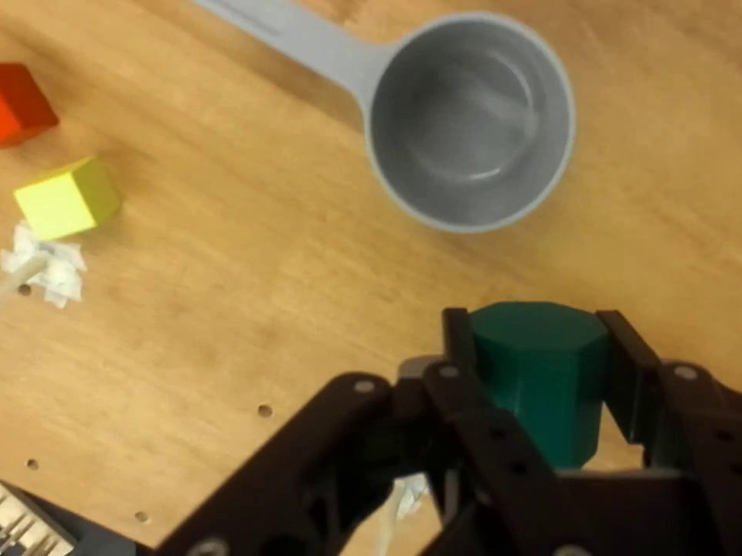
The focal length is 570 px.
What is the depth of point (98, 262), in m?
0.330
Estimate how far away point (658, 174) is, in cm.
29.3
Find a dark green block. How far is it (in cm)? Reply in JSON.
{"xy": [545, 386], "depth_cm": 14.0}
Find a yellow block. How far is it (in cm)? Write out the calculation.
Pixel: (66, 201)
Opposite edges: (55, 171), (84, 231)
Size in pixels = √((84 - 55)² + (231 - 171)²) = 67 px
True size ≈ 3.2 cm
Depth = focal length · true size / size in pixels = 570 · 3.2 / 67 = 27.2 cm
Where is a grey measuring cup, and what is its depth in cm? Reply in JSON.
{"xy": [465, 215], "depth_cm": 25.7}
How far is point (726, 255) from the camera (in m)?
0.306
